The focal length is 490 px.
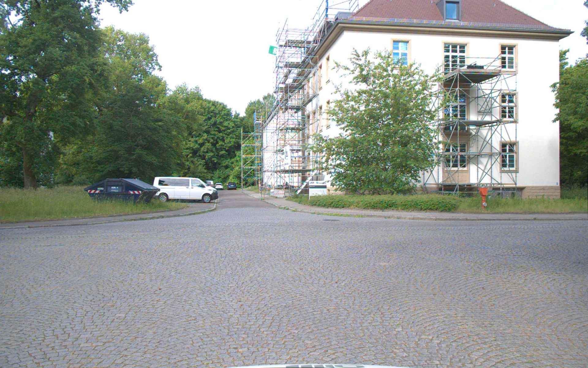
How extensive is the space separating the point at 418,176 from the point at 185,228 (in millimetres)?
18086

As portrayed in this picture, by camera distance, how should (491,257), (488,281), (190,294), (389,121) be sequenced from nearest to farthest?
1. (190,294)
2. (488,281)
3. (491,257)
4. (389,121)

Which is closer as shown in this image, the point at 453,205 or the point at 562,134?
the point at 453,205

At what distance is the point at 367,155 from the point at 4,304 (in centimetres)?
2400

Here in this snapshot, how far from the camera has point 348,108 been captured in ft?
115

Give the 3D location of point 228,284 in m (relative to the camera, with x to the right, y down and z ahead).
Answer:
(-1.07, 1.49, 7.48)

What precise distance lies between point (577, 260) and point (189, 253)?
825cm

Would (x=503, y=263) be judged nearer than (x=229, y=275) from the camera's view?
No

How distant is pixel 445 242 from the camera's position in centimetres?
1272

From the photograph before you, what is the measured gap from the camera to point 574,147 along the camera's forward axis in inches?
1752

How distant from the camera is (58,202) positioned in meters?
24.0

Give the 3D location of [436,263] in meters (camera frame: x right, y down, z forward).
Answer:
(2.68, 1.53, 9.60)

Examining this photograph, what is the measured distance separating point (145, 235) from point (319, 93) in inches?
1227

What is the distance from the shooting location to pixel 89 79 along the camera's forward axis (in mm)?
38537

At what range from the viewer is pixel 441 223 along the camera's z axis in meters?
18.7

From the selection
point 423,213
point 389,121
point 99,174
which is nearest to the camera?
point 423,213

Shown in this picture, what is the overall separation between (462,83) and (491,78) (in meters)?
2.29

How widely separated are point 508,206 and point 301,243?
15.7m

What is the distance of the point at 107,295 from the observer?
22.5 feet

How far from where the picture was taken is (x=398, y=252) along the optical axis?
11.1 meters

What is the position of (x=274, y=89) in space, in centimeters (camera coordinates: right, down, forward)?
(-259, -931, 5259)

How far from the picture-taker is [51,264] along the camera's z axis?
9.68 m

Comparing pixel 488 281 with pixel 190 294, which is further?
pixel 488 281
